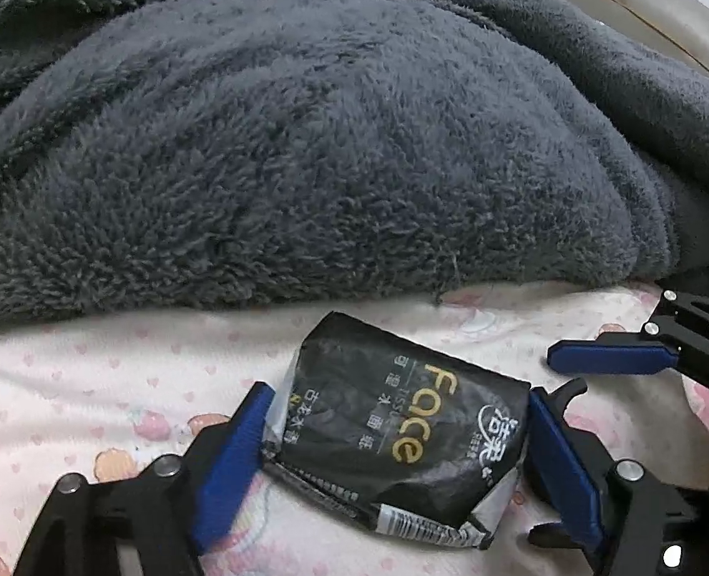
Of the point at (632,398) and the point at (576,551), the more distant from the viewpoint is the point at (632,398).
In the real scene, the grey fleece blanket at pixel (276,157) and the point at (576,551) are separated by 15.8cm, point to point.
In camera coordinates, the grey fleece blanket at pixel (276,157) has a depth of 10.0cm.
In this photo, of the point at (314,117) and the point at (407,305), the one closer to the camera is the point at (314,117).
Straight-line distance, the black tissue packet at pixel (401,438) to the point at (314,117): 9.2cm.
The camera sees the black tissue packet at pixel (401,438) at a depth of 9.3cm.
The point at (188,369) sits 10.5cm from the camera.
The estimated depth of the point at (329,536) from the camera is 8.6cm.
